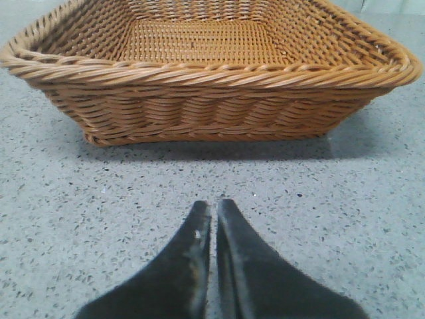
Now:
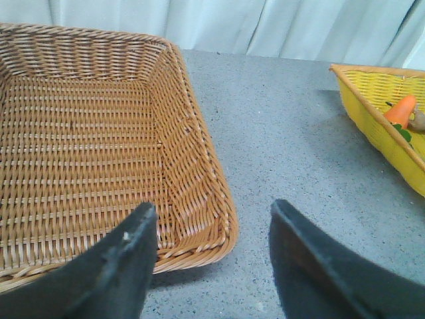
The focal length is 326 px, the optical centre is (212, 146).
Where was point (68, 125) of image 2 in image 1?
[189, 45]
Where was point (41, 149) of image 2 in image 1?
[166, 57]
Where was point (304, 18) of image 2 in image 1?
out of view
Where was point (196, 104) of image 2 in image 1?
[327, 0]
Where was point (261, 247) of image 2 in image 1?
out of view
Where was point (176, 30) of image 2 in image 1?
out of view
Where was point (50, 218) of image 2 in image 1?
hidden
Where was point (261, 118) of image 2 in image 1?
hidden
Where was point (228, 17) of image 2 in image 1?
out of view
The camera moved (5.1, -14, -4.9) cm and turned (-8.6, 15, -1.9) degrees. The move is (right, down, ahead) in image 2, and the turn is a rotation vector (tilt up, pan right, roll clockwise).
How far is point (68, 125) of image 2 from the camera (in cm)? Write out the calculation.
Same point in image 1: (189, 45)
Lens distortion: small
Without the rotation = (189, 45) rotated by (8.6, -15, 1.9) degrees = (100, -22)
Parallax in y = -22 - 125 = -147 px
Pixels from centre = -22 - 146 = -168 px
Depth = (focal length · move down - pixels from centre · move ahead) / parallax = (326 · (-14) - (-168) · (-4.9)) / (-147) = (-4564 - 823.2) / (-147) = -5387.2 / (-147) = 36.6 cm
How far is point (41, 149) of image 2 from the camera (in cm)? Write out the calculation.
Same point in image 1: (166, 57)
Lens distortion: small
Without the rotation = (166, 57) rotated by (8.6, -15, 1.9) degrees = (72, -11)
Parallax in y = -11 - 149 = -160 px
Pixels from centre = -11 - 146 = -157 px
Depth = (focal length · move down - pixels from centre · move ahead) / parallax = (326 · (-14) - (-157) · (-4.9)) / (-160) = (-4564 - 769.3) / (-160) = -5333.3 / (-160) = 33.3 cm
